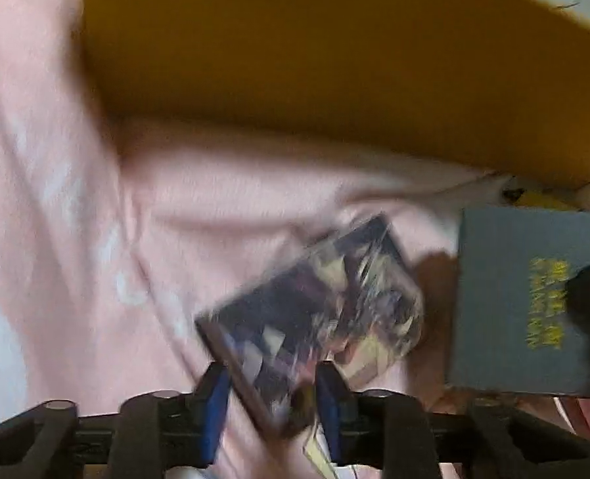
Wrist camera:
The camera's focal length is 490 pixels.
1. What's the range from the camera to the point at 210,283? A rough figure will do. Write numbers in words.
Eighteen centimetres.
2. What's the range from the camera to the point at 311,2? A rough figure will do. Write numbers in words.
Fourteen centimetres.
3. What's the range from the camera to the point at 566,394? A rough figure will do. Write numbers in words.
Sixteen centimetres.
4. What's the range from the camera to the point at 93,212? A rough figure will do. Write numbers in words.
Sixteen centimetres.
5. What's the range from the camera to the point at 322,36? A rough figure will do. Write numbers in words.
Sixteen centimetres.
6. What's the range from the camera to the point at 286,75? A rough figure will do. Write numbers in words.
Eighteen centimetres.
